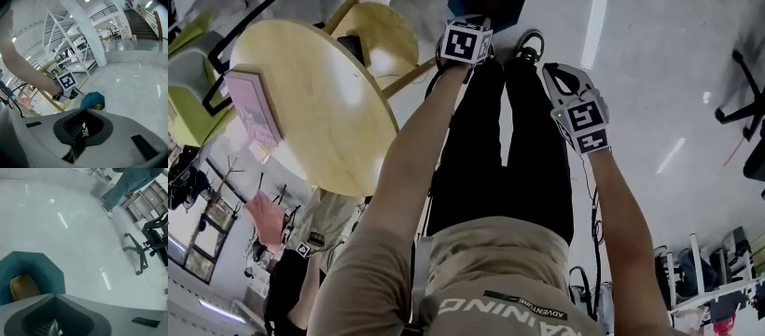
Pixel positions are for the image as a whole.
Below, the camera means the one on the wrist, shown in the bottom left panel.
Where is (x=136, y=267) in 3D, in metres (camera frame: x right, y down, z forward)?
(0.804, 0.236, 1.324)

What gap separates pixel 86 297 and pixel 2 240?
0.696m

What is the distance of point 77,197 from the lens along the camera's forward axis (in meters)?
1.183

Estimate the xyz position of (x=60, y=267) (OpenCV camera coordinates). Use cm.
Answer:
(-15.9, 10.6, 57.9)

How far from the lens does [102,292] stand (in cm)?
72.0

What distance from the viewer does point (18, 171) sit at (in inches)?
23.50

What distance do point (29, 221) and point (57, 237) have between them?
0.840 ft

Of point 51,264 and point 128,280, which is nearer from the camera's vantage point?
point 51,264

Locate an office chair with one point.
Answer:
[155,239]

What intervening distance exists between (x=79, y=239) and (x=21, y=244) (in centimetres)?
50.5

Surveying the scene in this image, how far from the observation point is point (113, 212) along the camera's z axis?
1798 mm

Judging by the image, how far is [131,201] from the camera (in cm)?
246.3

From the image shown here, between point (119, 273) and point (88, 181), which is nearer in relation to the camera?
point (119, 273)

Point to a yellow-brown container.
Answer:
[23,287]

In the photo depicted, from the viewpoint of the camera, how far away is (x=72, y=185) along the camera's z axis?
48.10 inches

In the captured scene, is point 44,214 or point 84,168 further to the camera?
point 84,168

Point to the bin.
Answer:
[0,275]

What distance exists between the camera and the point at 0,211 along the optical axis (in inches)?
17.02

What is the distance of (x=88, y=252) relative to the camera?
0.802m

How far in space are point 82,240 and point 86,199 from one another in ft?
2.968
